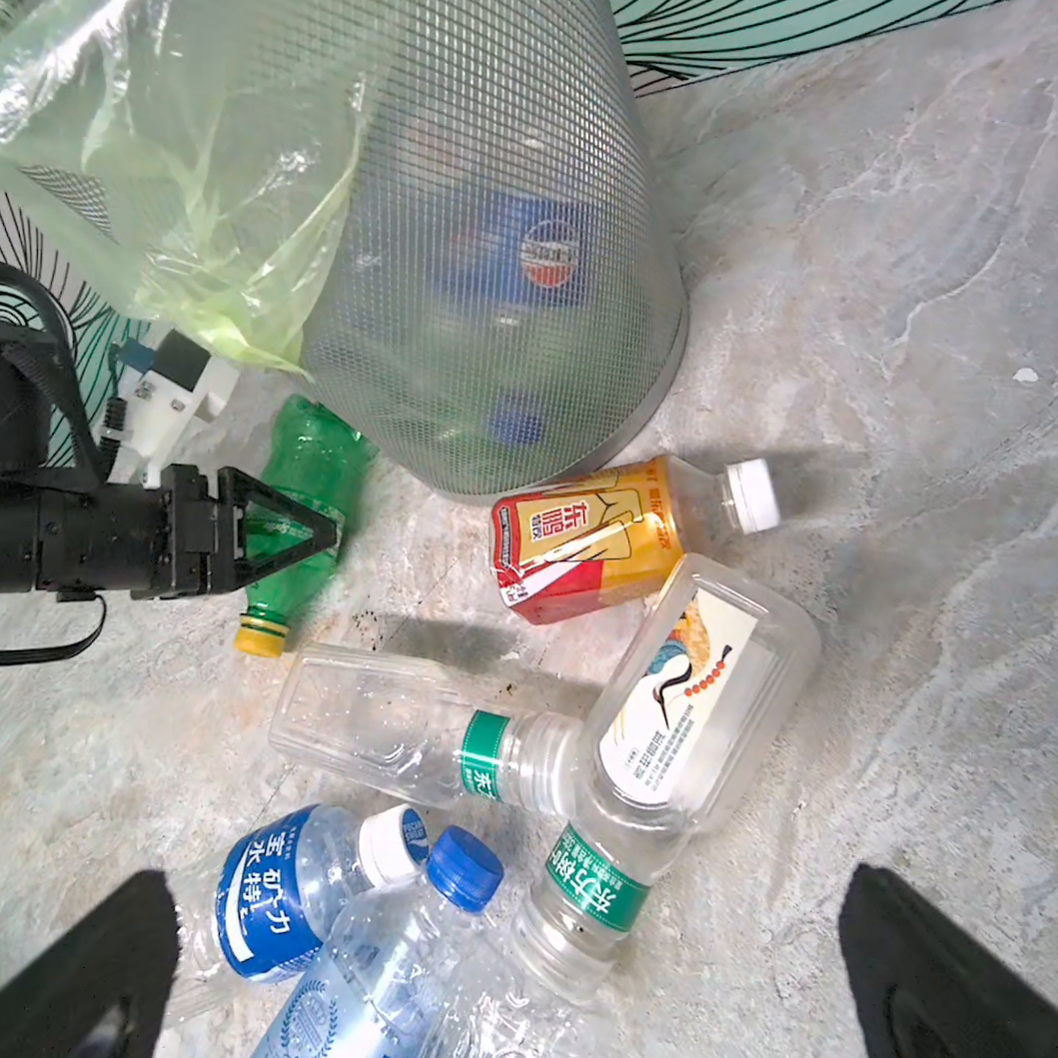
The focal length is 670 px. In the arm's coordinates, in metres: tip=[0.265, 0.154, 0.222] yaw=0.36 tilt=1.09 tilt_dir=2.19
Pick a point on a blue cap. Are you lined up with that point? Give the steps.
Blue cap: at (462, 867)
Where the gripper would land if it went straight down: (749, 945)
Error right in the image ≈ -0.105 m
Error up in the image ≈ 0.029 m
Image right, in the arm's axes = (cos(yaw), sin(yaw)) = (cos(0.36), sin(0.36)) = (0.936, 0.352)
Image up, in the arm's axes = (-sin(yaw), cos(yaw)) = (-0.352, 0.936)
Move = error right × image right + error up × image up = -0.105 × (0.936, 0.352) + 0.029 × (-0.352, 0.936) = (-0.108, -0.010) m
New position = tip + move = (0.265, 0.154) + (-0.108, -0.010) = (0.157, 0.144) m
Distance to move = √((-0.108)² + (-0.010)²) = 0.108 m
Lined up (within 0.02 m)? 0.108 ≥ 0.02, so no
